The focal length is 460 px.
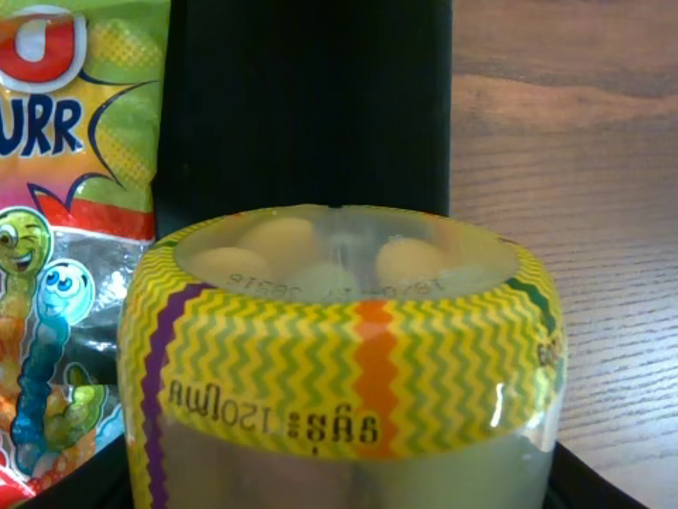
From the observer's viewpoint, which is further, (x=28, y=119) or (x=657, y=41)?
(x=657, y=41)

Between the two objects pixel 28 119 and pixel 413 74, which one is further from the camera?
pixel 413 74

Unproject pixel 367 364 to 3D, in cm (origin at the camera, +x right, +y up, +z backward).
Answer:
(0.3, -1.3, -5.3)

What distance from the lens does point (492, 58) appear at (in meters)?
0.17

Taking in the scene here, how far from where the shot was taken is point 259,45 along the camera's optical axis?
14.0 centimetres

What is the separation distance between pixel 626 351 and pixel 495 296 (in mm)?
188

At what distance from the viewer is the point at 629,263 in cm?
20.2

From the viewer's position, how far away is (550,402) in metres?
0.07

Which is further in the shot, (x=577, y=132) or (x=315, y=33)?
(x=577, y=132)

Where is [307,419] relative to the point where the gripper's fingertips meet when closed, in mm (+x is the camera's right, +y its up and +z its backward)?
(-1, 15, 42)

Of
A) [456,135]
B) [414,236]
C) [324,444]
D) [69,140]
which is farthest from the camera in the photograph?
[456,135]

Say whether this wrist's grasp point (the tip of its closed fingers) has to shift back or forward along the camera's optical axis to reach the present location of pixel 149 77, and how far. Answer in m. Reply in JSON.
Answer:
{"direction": "forward", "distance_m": 0.020}

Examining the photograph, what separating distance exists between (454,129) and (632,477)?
0.20 m

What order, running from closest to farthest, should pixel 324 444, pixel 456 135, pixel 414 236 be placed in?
pixel 324 444, pixel 414 236, pixel 456 135

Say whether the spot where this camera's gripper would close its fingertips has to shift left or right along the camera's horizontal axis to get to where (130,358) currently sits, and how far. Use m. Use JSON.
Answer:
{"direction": "left", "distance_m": 0.025}

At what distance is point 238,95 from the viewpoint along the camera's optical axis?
5.58 inches

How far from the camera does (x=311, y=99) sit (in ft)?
0.49

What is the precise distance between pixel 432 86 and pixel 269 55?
5.7 cm

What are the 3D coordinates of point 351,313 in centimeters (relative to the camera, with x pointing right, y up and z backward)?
(0.1, -0.7, -5.6)

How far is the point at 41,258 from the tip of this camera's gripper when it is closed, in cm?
7.9

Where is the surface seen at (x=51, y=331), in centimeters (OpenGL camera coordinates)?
(-7.1, -1.9, -11.2)

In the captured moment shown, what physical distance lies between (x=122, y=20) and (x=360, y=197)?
86mm

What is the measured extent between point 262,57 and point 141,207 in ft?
0.20

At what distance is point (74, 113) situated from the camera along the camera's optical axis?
0.360 feet

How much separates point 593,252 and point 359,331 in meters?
0.18

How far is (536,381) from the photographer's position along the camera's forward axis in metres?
0.06

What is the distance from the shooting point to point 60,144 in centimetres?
10.9
